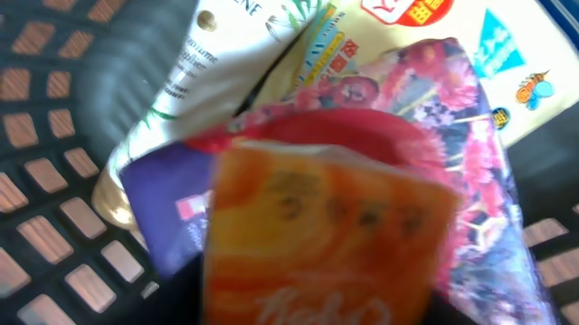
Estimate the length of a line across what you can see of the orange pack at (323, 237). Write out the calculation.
Actual size ≈ 5.1 cm
Edge pixels: (209, 232), (441, 243)
Size in the image = sqrt((441 - 209)^2 + (243 - 232)^2) = 232 px
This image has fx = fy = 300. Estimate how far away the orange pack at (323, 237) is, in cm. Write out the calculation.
Distance = focal length * actual size / size in the image = 300 * 5.1 / 232 = 6.6 cm
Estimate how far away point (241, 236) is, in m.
0.062
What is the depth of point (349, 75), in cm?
8.9
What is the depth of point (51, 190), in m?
0.169
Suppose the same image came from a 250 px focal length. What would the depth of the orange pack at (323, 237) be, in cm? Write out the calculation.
Distance = focal length * actual size / size in the image = 250 * 5.1 / 232 = 5.5 cm
